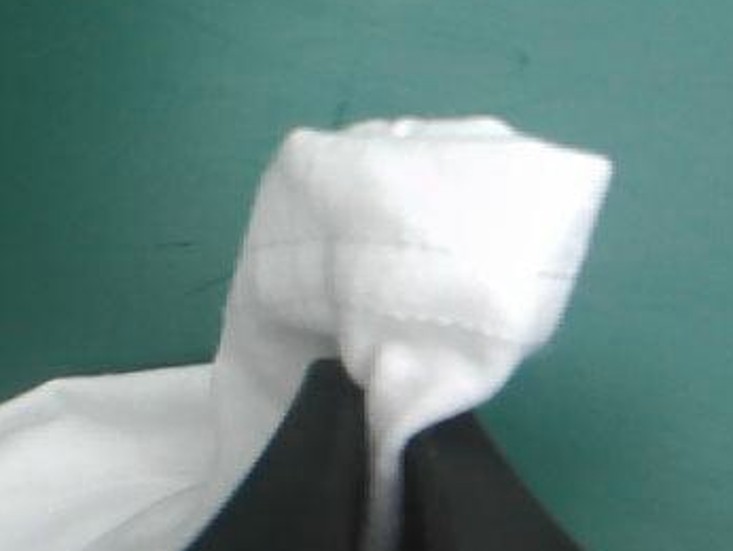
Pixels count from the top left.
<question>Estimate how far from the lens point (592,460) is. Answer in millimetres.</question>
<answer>199 mm.</answer>
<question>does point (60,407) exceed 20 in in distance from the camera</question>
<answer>No.</answer>
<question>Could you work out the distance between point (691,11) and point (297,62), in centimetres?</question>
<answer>7.7 cm.</answer>
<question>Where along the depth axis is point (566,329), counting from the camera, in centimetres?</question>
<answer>19.9 cm.</answer>
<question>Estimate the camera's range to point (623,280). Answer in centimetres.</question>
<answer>19.9 cm.</answer>
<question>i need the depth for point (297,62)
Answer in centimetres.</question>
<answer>20.2 cm.</answer>
